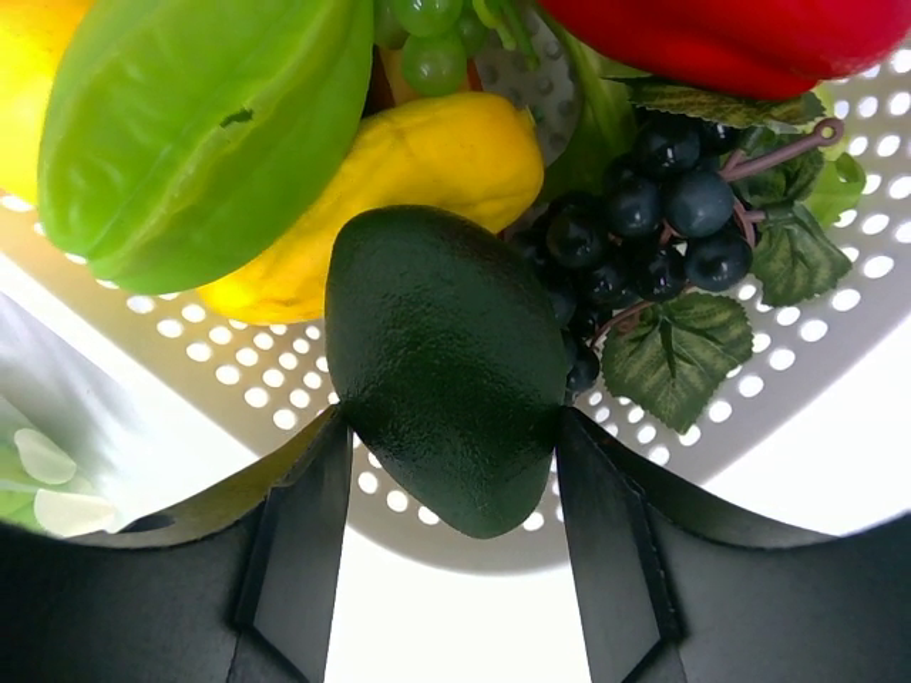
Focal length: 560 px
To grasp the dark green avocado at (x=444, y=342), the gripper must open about 5.6 centimeters.
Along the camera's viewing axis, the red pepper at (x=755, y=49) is 12.6 centimeters out.
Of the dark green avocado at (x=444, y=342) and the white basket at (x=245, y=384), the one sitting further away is the white basket.
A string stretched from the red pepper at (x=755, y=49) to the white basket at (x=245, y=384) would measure 16.9 centimeters.
